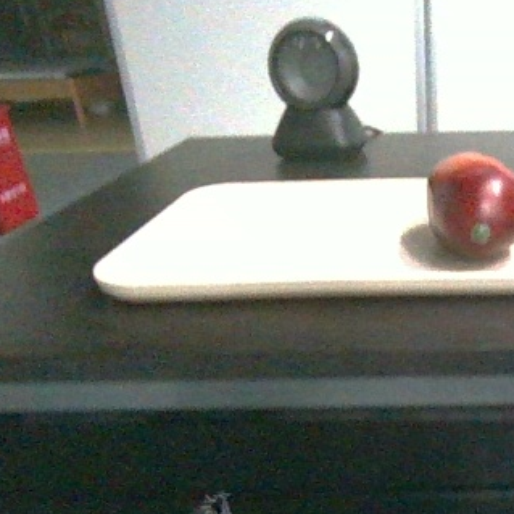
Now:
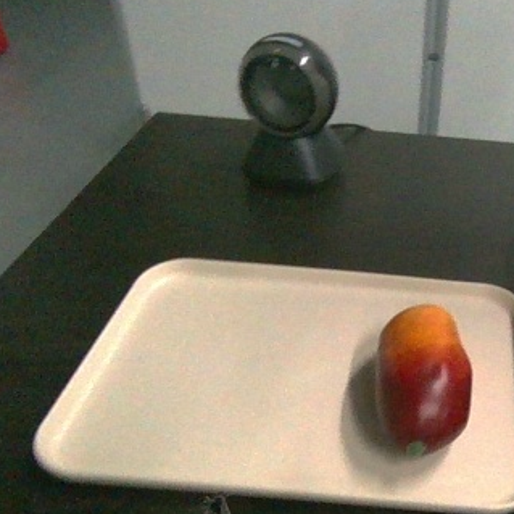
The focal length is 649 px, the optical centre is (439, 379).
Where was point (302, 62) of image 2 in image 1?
[327, 36]
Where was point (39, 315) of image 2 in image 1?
[91, 230]
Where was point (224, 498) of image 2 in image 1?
[290, 305]
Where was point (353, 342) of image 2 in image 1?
[399, 219]
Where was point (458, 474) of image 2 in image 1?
out of view
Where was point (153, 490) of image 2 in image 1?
[216, 306]
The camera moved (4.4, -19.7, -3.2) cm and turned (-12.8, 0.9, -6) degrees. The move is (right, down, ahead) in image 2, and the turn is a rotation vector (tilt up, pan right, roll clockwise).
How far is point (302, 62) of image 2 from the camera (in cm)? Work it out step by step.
Match in image 1: (327, 36)
Lens distortion: small
With the camera's turn undone = (327, 36) rotated by (12.8, -0.9, 6) degrees = (348, -193)
Shift in y = -193 - 62 = -255 px
Pixels from centre = -193 - 379 = -572 px
Depth = (focal length · move down - pixels from centre · move ahead) / shift = (649 · (-19.7) - (-572) · (-3.2)) / (-255) = (-12785.3 - 1830.4) / (-255) = -14615.7 / (-255) = 57.3 cm
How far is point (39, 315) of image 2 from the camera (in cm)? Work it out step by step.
Match in image 1: (91, 230)
Lens distortion: small
With the camera's turn undone = (91, 230) rotated by (12.8, -0.9, 6) degrees = (73, 23)
Shift in y = 23 - 315 = -292 px
Pixels from centre = 23 - 379 = -356 px
Depth = (focal length · move down - pixels from centre · move ahead) / shift = (649 · (-19.7) - (-356) · (-3.2)) / (-292) = (-12785.3 - 1139.2) / (-292) = -13924.5 / (-292) = 47.7 cm
